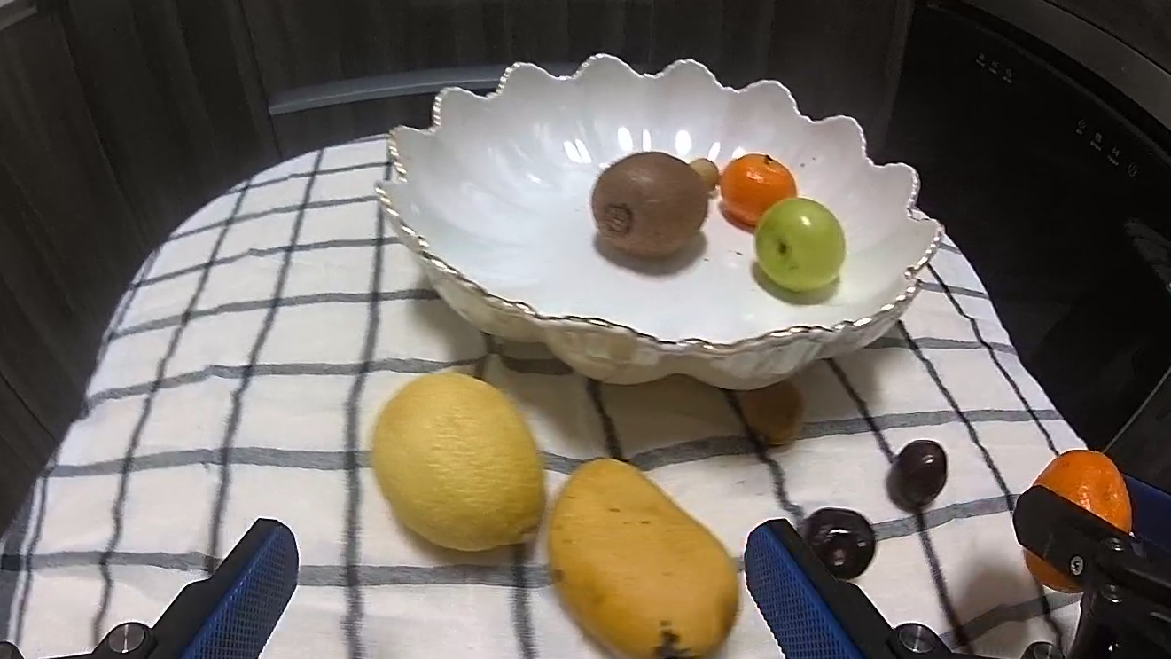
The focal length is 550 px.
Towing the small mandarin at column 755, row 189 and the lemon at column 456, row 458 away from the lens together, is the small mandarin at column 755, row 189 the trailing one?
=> no
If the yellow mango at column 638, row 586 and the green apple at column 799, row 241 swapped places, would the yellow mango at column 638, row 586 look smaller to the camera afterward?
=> yes
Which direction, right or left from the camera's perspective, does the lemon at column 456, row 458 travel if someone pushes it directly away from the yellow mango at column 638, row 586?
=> left
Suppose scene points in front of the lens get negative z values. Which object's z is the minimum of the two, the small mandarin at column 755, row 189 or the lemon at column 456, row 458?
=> the small mandarin
